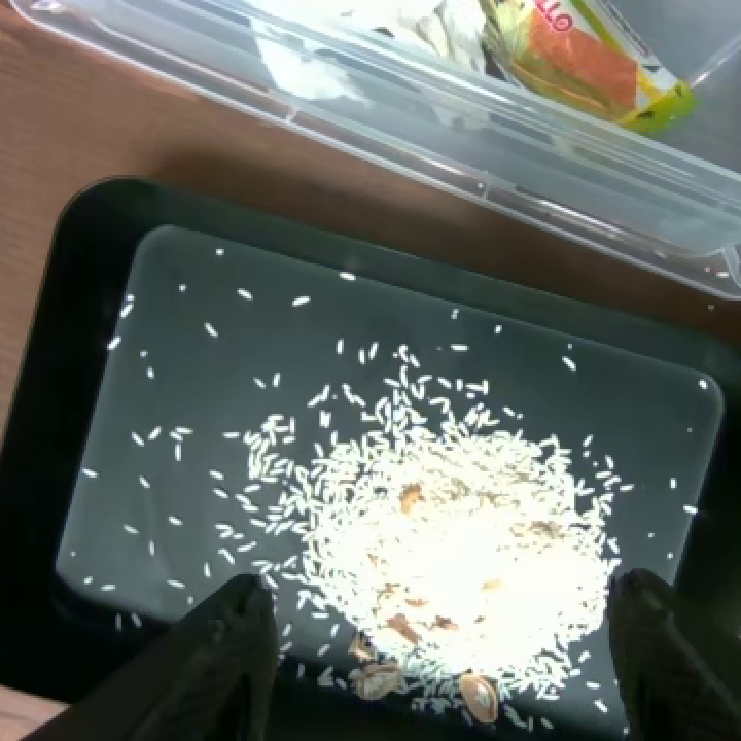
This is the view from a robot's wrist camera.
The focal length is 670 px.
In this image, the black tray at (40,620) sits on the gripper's left.
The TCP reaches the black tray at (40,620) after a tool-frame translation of 15.7 cm left, 13.4 cm down and 12.3 cm forward.
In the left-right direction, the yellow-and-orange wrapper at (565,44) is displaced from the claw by 5.0 cm right.
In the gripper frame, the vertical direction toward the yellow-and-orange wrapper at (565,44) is up.
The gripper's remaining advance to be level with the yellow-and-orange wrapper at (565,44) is 21.0 cm.
